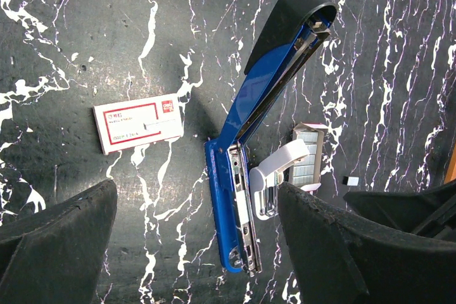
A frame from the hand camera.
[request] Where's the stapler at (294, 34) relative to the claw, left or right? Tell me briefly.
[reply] Right, that's it.
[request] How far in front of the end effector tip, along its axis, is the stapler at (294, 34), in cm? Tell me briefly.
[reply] Looks like 6.4 cm.
